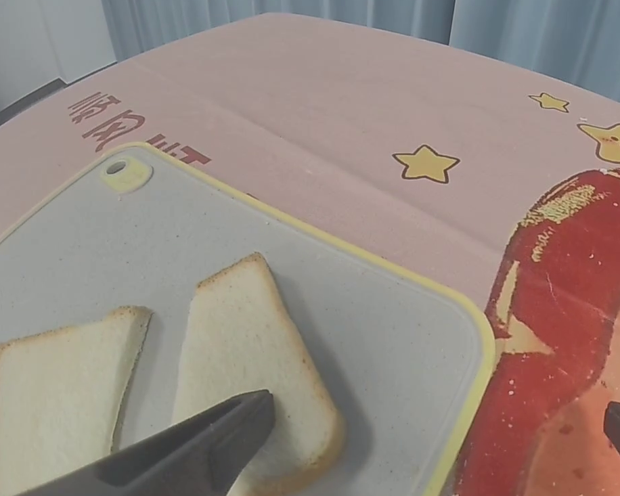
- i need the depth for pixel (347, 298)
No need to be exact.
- about 5 in
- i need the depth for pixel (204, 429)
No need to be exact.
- about 3 in
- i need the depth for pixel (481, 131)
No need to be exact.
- about 8 in
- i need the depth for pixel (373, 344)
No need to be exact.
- about 5 in
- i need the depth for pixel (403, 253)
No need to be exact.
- about 6 in
